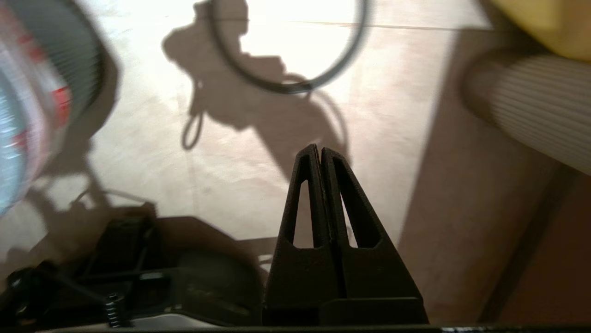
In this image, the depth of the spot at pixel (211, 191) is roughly 592 mm.
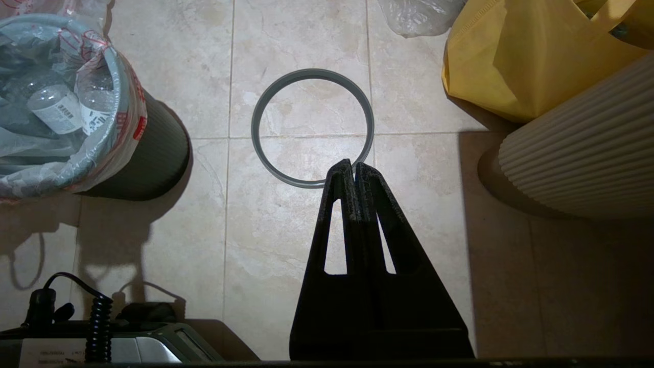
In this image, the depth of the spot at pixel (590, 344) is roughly 613 mm.
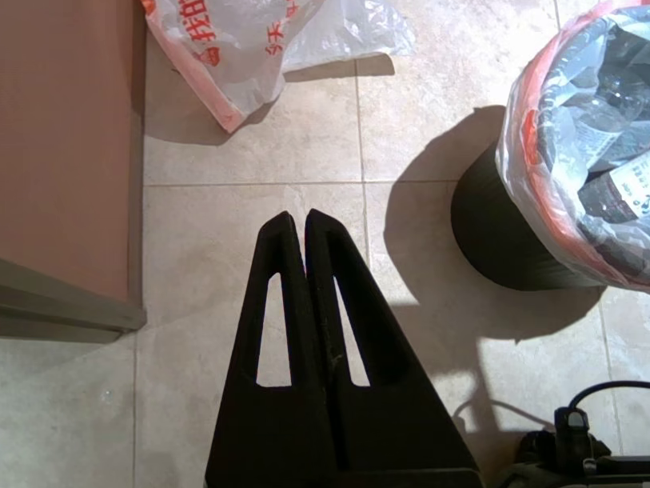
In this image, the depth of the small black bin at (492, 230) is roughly 626 mm.
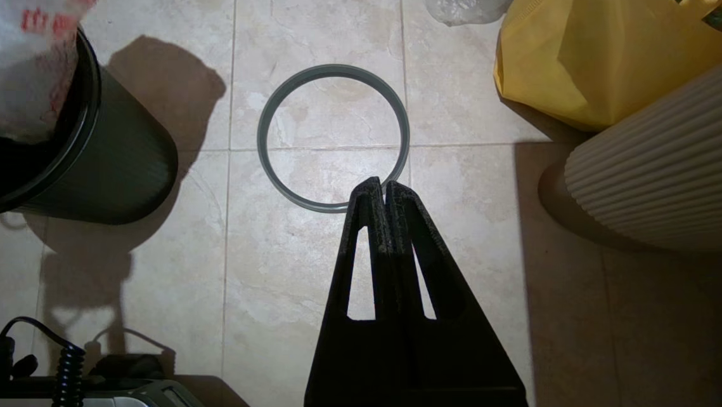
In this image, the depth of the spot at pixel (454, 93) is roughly 709 mm.
